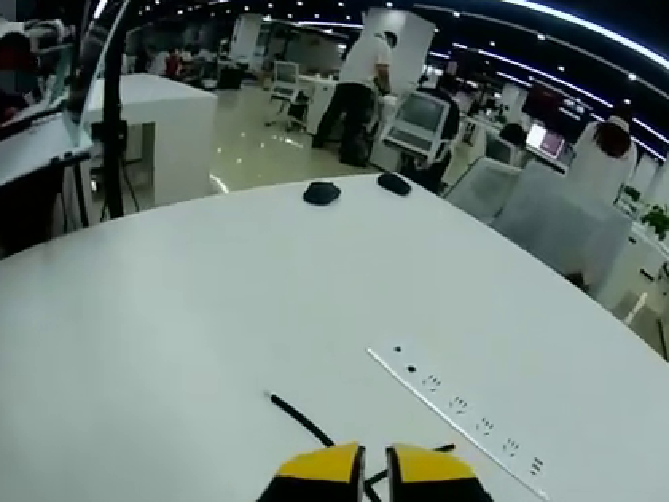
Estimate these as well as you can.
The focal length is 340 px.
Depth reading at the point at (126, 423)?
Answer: 0.8 ft.
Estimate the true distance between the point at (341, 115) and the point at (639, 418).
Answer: 12.6 ft.
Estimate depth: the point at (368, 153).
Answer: 12.4 ft.
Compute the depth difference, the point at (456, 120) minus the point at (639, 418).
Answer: 7.3 ft.
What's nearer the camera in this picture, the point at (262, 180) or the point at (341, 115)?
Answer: The point at (262, 180).
